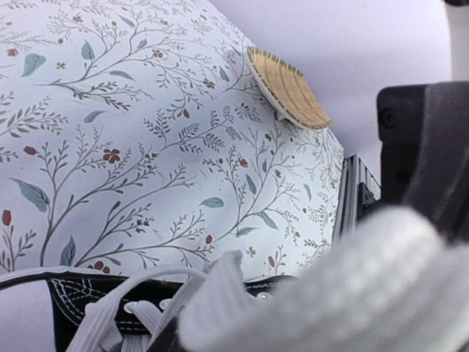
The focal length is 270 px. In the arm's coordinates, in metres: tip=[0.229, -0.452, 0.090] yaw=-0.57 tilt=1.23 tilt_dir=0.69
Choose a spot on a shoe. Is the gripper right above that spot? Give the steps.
Shoe: pixel (44, 304)
Where the gripper would land: (155, 329)
Gap right in the image ~ -0.069 m
Gap up in the image ~ -0.007 m (as if seen from straight overhead; perspective puts the point's pixel above the landing spot)
Image right, in the arm's axes = (cos(yaw), sin(yaw)) = (cos(-0.57), sin(-0.57)) = (0.842, -0.540)
Image up, in the arm's axes = (-sin(yaw), cos(yaw)) = (0.540, 0.842)
Move = gap right * image right + gap up * image up = -0.069 * (0.842, -0.540) + (-0.007) * (0.540, 0.842) = (-0.062, 0.031) m
Target = tip + move = (0.229, -0.452) + (-0.062, 0.031) = (0.167, -0.421) m
Length of the move = sqrt((-0.062)**2 + 0.031**2) = 0.069 m
Lined up (within 0.02 m)? 0.069 >= 0.02, so no
